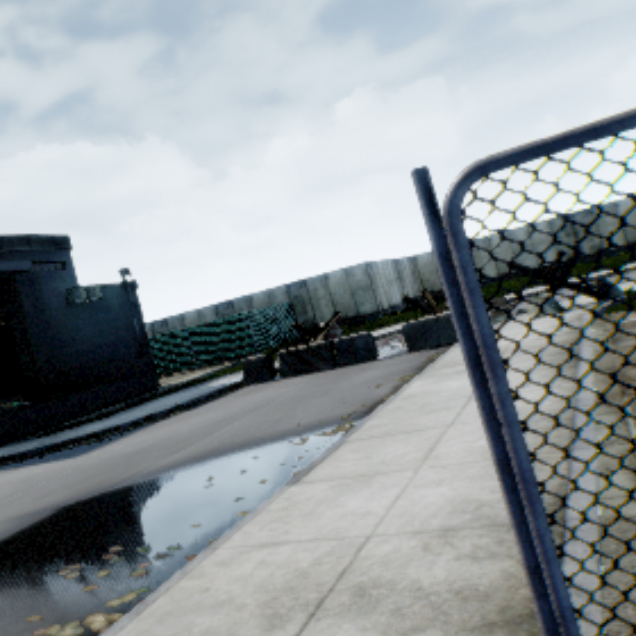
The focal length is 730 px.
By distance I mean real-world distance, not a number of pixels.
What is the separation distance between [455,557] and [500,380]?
7.99ft

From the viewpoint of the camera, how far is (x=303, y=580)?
5116 mm

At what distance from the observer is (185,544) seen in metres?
7.26

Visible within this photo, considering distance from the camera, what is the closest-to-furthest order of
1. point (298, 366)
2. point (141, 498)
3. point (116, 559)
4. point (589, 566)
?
point (589, 566), point (116, 559), point (141, 498), point (298, 366)

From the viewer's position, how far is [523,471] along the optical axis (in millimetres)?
3002

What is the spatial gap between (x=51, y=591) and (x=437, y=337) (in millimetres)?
16281

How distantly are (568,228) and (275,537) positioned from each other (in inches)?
1877

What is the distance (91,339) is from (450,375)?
18.3 meters

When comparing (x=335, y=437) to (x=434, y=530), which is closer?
(x=434, y=530)

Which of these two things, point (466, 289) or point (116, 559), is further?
point (116, 559)

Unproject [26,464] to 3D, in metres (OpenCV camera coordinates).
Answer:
(-7.12, 3.65, 16.63)

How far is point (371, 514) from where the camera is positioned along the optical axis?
249 inches

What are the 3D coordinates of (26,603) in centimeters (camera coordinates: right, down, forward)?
(-271, 267, 634)

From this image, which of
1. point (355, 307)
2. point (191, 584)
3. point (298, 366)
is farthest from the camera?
point (355, 307)

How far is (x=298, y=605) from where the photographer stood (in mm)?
4699

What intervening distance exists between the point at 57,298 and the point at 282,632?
24518 millimetres

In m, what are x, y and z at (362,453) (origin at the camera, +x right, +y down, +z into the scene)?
(0.41, 1.60, 8.82)

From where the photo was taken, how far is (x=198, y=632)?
454 cm

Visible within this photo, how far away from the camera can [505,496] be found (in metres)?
3.04

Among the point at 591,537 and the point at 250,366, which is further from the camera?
the point at 250,366

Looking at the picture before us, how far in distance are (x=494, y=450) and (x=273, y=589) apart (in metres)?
2.61

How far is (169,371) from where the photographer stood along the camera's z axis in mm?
39234

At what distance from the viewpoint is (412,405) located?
11.4 meters
